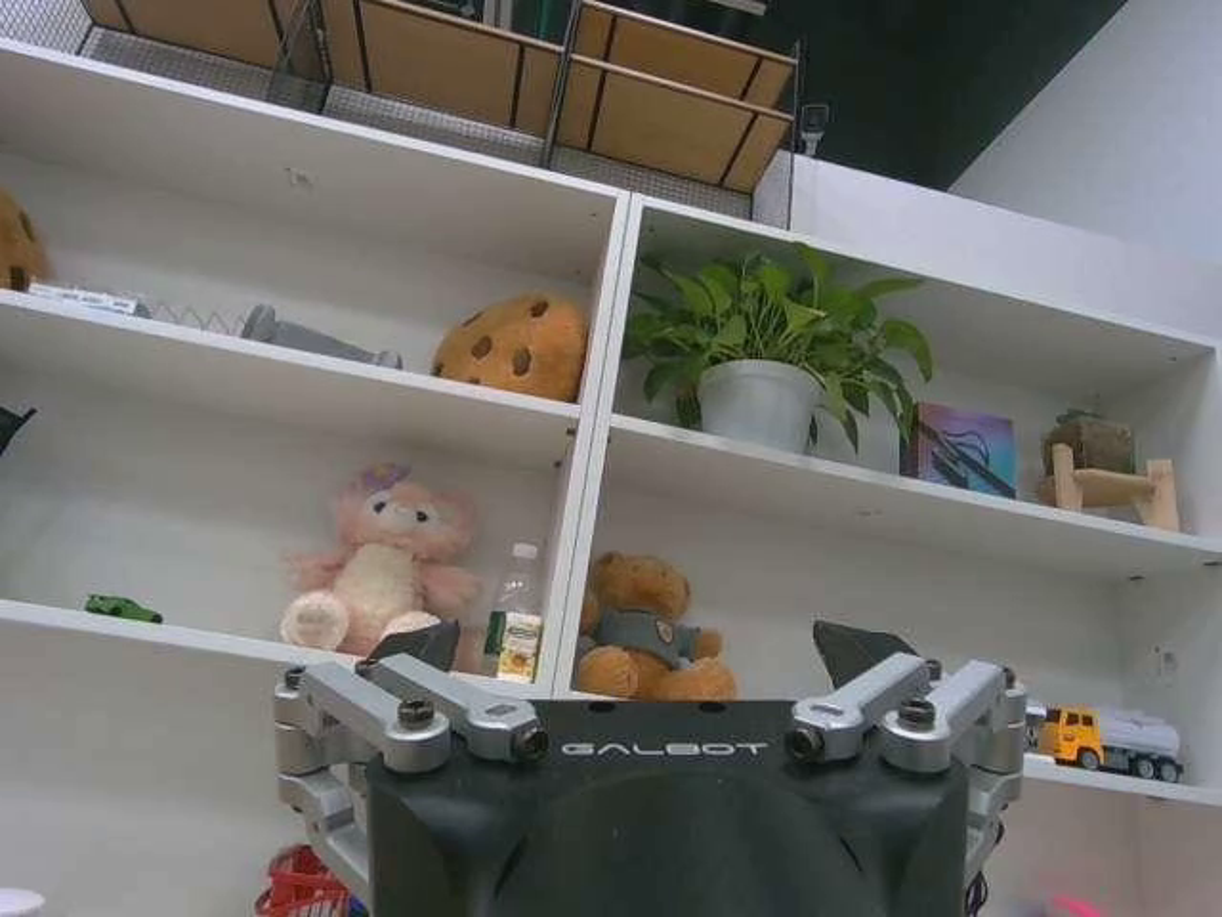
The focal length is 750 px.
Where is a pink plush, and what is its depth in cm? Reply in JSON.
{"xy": [388, 581], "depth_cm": 93.2}
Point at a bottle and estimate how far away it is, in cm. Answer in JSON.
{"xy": [516, 621], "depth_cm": 88.5}
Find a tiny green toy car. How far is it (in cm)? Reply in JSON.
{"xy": [117, 606], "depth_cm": 81.8}
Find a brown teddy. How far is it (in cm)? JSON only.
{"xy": [652, 658], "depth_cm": 97.3}
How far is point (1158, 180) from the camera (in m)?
1.921
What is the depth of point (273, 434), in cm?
109.1
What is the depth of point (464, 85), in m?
1.286
